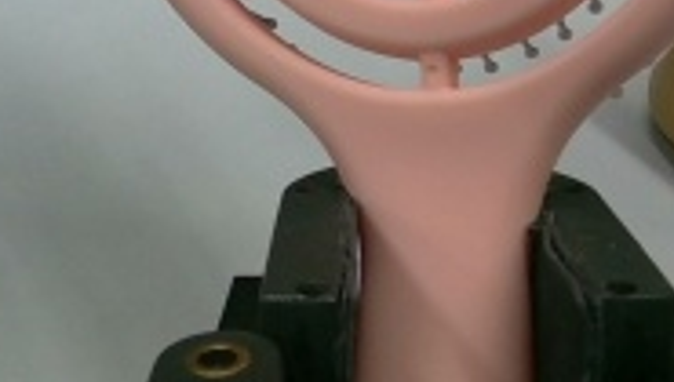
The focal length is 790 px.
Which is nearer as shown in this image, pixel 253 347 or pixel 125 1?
pixel 253 347

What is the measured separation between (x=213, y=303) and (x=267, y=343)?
0.17m

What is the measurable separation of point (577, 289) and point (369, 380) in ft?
0.08

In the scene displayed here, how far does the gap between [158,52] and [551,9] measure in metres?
0.26

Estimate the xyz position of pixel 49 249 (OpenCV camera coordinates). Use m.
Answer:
(-0.089, 0.018, 0.249)

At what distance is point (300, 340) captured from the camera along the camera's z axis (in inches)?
2.84

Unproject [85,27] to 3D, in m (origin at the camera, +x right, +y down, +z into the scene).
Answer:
(-0.102, -0.067, 0.324)

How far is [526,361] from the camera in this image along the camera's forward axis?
0.280ft

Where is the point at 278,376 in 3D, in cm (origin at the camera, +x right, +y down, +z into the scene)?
(-0.5, 1.6, 6.7)

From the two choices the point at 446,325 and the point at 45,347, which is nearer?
the point at 446,325

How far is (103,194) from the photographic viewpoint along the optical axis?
0.865ft

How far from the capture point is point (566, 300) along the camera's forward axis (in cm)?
7.6

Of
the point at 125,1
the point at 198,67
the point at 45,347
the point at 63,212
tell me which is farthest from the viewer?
the point at 125,1

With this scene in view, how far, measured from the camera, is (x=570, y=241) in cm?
8.1

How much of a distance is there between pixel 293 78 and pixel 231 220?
175mm

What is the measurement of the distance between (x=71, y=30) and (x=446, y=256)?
276mm

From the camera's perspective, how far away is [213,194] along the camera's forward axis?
0.860 ft

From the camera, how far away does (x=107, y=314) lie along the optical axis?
233mm

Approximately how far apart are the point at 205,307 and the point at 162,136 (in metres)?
0.07

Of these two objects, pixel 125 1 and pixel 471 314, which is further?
pixel 125 1

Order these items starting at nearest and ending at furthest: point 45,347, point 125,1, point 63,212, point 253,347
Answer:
point 253,347 < point 45,347 < point 63,212 < point 125,1

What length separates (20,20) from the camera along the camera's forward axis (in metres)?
0.33

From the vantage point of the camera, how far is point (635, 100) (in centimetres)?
28.5
